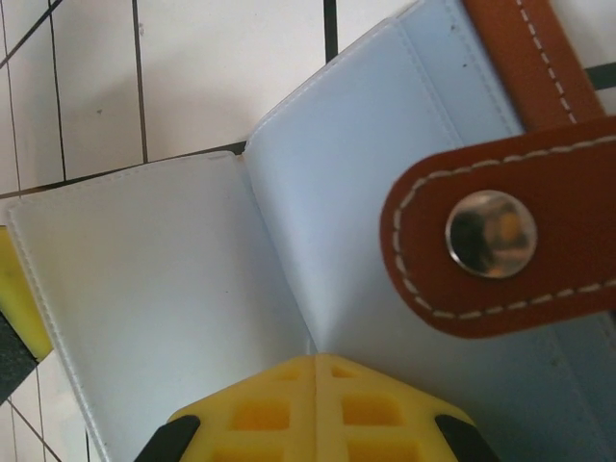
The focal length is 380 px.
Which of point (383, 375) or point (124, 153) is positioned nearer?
point (383, 375)

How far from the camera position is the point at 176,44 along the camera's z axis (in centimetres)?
13.9

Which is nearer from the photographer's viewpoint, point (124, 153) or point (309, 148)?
point (309, 148)

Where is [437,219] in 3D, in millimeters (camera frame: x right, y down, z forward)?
(20, -2, 58)

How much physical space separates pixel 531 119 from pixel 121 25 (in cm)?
17.3

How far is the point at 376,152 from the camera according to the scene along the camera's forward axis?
0.080m

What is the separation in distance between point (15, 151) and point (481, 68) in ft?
1.115

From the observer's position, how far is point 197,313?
3.71 inches

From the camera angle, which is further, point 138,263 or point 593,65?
point 138,263

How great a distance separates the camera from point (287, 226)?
0.098 meters

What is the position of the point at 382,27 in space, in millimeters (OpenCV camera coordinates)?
(16, -43, 78)

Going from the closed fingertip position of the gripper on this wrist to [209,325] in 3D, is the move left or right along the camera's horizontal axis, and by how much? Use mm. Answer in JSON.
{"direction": "left", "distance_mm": 27}

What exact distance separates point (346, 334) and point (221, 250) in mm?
38

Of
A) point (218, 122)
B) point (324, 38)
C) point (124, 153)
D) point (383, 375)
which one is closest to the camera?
point (383, 375)

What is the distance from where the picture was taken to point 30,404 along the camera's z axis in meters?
0.326

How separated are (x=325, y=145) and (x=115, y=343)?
6.8 cm

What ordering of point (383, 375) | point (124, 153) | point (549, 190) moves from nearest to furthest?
1. point (549, 190)
2. point (383, 375)
3. point (124, 153)

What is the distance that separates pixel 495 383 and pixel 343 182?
0.166 ft

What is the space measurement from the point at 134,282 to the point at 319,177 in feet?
0.167

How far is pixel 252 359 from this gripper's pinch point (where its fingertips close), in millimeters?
17

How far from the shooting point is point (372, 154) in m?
0.080

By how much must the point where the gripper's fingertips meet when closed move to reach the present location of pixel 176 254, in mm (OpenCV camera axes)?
(-35, -30, 2)

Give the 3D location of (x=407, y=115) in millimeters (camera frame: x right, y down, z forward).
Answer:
(20, -23, 75)

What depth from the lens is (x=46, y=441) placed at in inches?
11.88

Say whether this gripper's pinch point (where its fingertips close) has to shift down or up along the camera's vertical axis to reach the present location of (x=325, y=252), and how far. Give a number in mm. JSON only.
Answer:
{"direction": "up", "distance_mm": 30}

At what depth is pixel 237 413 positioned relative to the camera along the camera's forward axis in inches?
2.65

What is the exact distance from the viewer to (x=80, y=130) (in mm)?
204
